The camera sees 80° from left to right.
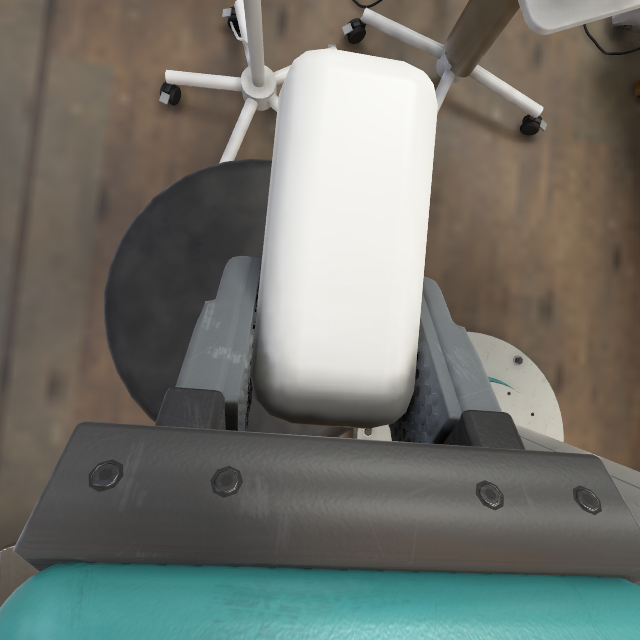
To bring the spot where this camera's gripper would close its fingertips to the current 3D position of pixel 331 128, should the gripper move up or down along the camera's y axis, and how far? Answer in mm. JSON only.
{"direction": "up", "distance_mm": 43}

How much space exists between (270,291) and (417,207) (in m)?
0.042

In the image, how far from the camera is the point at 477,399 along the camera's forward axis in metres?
0.087

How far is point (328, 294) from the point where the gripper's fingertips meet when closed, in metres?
0.040

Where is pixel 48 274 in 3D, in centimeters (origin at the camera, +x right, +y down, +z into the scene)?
(-64.0, -10.7, 90.3)

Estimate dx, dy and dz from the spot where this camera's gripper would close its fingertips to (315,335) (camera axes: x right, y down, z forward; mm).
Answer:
(-3, 7, -41)

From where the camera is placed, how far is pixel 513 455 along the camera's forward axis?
0.230ft

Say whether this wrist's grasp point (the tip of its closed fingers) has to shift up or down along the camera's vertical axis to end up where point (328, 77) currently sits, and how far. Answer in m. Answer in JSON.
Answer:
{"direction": "up", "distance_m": 0.056}

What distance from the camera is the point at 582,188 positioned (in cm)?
105.7

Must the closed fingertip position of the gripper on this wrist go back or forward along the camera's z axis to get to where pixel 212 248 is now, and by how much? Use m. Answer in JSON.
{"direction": "forward", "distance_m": 0.264}

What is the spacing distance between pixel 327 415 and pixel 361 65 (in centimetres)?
8.7

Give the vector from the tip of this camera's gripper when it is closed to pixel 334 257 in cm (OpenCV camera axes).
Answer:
(0.1, -1.2, -4.0)

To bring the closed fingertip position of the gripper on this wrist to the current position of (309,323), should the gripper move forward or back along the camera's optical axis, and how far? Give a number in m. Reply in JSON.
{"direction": "back", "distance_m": 0.041}

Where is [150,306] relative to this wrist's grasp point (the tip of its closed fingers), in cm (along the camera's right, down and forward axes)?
(-17.4, -1.0, 25.6)

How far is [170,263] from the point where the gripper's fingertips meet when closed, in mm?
307

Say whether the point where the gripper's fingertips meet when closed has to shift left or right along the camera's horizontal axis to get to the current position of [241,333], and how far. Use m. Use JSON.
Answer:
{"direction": "left", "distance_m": 0.021}

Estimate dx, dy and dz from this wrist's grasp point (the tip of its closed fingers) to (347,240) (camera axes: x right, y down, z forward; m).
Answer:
(0.004, -0.016, -0.039)

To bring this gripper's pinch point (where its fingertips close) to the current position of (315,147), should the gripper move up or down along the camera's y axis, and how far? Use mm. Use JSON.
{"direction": "up", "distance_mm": 39}

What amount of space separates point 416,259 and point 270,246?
0.037m

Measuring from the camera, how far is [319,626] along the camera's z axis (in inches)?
1.87
